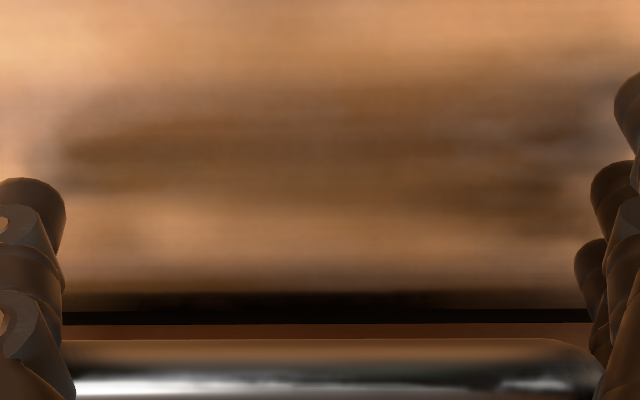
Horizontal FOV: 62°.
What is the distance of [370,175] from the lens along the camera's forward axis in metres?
0.151

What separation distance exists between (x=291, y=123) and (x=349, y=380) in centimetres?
6.9

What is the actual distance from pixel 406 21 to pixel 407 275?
8.0 cm

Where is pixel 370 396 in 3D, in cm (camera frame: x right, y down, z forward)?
(1.0, 3.8, 10.3)

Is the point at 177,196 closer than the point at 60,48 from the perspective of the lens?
No

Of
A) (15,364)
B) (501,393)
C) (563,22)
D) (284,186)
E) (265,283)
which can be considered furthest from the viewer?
(265,283)

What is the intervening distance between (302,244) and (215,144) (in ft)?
0.136

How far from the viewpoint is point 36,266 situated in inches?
4.22

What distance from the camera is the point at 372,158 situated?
0.148 m

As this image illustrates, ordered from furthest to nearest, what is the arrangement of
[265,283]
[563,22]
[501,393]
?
[265,283]
[563,22]
[501,393]

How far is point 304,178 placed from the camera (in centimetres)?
15.2

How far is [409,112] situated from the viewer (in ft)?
0.459

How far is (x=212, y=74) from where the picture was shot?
135 mm

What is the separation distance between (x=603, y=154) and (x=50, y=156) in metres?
0.153

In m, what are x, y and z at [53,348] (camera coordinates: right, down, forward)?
(-0.047, 0.026, 0.093)

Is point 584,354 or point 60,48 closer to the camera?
point 584,354

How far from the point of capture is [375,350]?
10.4cm

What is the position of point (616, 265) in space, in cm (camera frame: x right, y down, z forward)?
(5.7, 1.3, 10.3)

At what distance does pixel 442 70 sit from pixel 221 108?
0.058 metres

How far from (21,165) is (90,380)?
3.02 inches

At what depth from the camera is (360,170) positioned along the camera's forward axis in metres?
0.150

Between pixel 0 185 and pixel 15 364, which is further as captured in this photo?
pixel 0 185

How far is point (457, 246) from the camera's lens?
0.538ft
